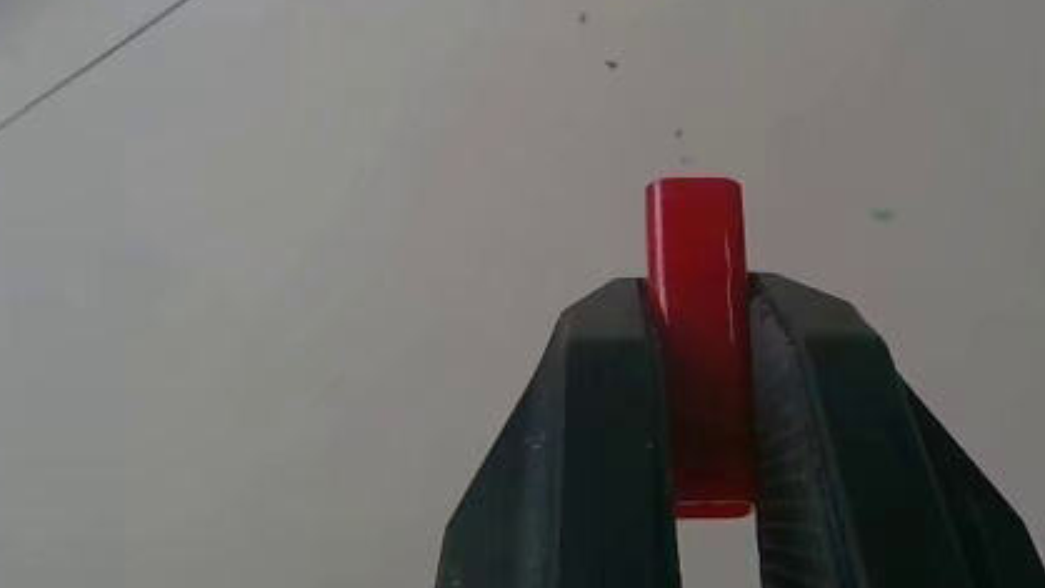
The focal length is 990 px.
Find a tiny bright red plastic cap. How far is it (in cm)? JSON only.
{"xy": [696, 213], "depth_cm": 9.9}
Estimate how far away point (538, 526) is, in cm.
6.4
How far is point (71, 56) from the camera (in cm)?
24.9
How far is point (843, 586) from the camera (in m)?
0.06
